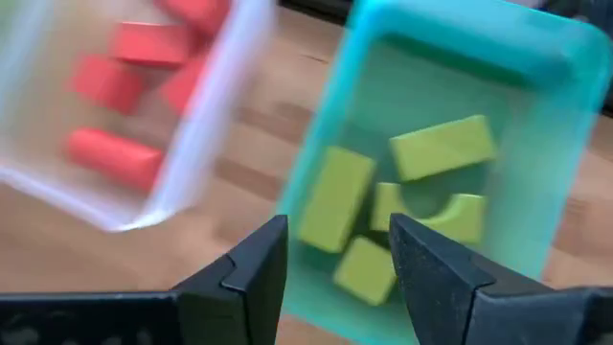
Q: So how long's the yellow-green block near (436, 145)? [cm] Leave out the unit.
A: 6.0
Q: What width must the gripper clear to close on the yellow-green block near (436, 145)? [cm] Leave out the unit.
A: 2.9
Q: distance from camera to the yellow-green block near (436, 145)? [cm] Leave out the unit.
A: 19.4
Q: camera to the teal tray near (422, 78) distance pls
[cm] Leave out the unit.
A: 22.4
